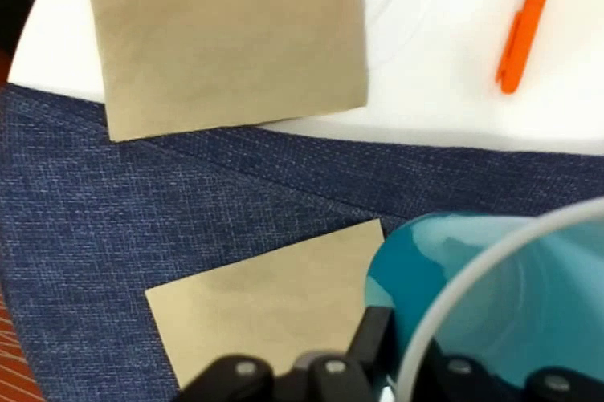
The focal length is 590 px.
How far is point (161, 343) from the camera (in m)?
0.408
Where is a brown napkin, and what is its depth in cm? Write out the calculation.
Position in the image: (225, 57)
Edge pixels: (102, 63), (363, 30)
Apparent size = √((363 − 102)² + (63 − 30)²) = 263 px
Actual size ≈ 16.4 cm
Distance from the camera = focal length × actual size ÷ apparent size = 590 × 16.4 ÷ 263 = 36.8 cm
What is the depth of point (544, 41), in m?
0.386
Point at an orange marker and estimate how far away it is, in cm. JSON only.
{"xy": [524, 23], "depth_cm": 37.5}
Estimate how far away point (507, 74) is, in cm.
38.2
